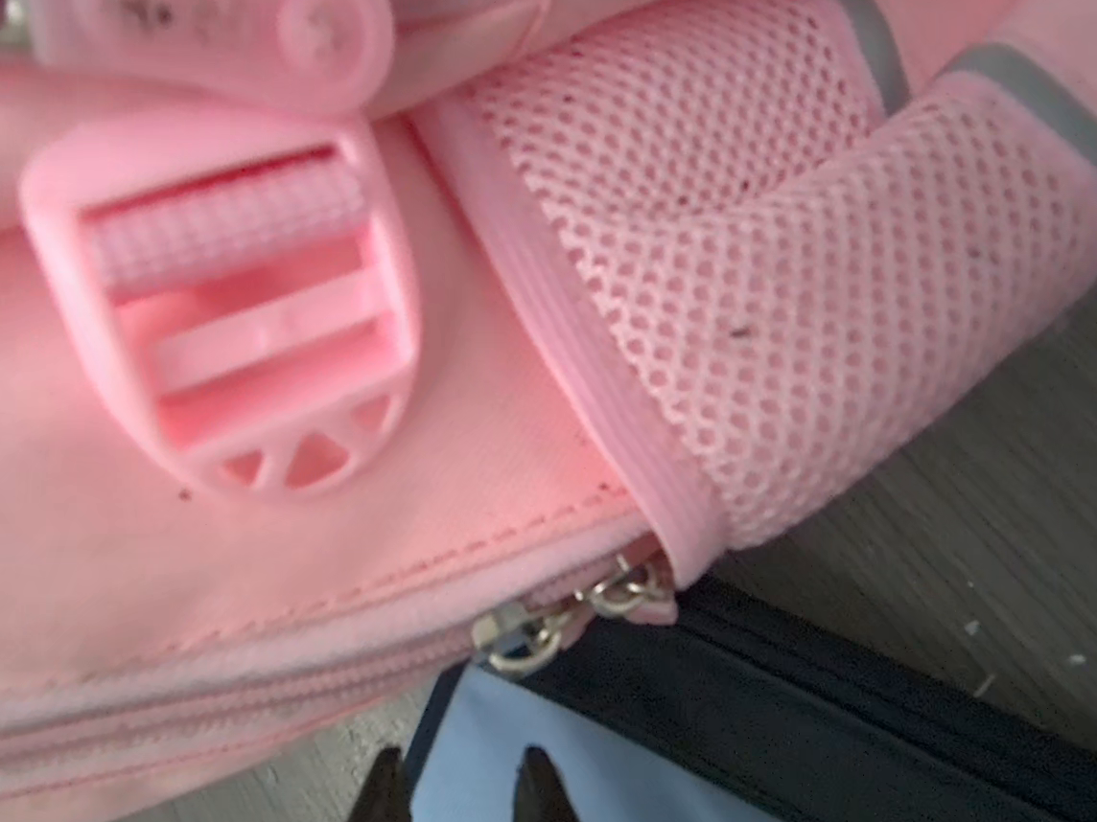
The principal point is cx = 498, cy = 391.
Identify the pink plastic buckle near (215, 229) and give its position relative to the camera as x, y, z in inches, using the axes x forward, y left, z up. (2.3, 0.9, 0.6)
